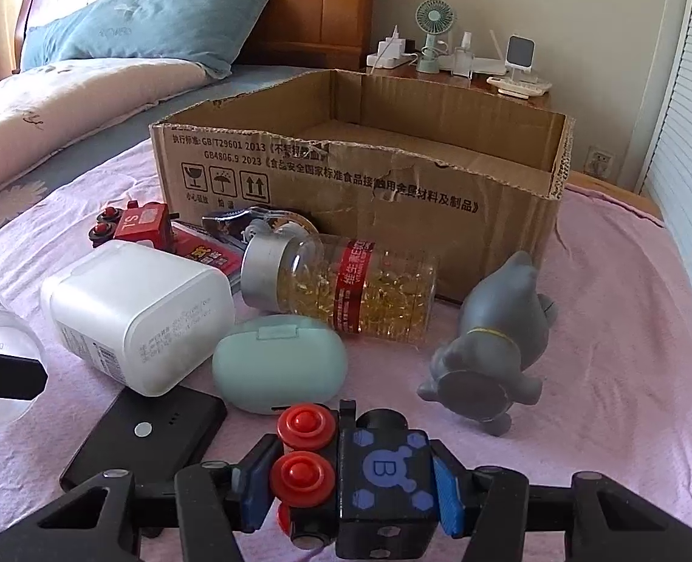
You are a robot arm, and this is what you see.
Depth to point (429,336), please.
Roughly 22.6cm.

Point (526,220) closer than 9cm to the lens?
No

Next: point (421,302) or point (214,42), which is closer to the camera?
point (421,302)

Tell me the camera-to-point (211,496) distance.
7.7cm, roughly.

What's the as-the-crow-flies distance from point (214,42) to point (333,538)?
About 114.4cm.

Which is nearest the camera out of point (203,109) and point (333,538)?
It looks like point (333,538) is nearer.

